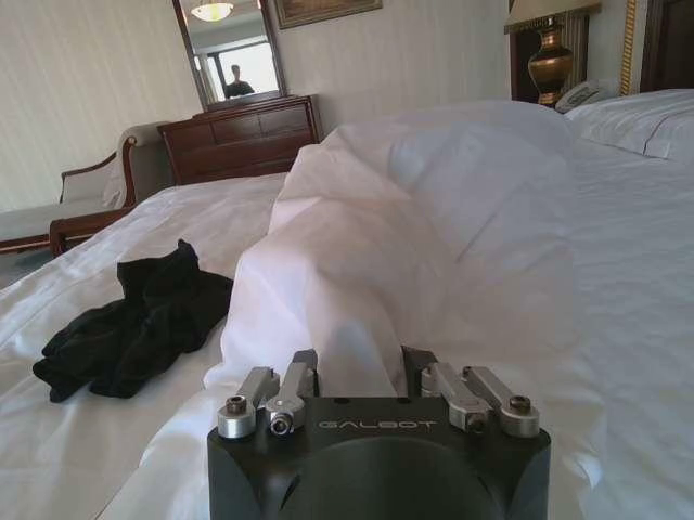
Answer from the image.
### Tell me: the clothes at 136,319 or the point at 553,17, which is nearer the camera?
The clothes at 136,319.

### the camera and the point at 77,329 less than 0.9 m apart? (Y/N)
Y.

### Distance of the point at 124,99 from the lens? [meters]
Approximately 3.49 m.

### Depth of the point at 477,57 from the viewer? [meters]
Approximately 3.28 m.

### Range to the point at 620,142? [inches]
Approximately 51 in.

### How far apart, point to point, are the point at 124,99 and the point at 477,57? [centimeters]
Approximately 287 cm.

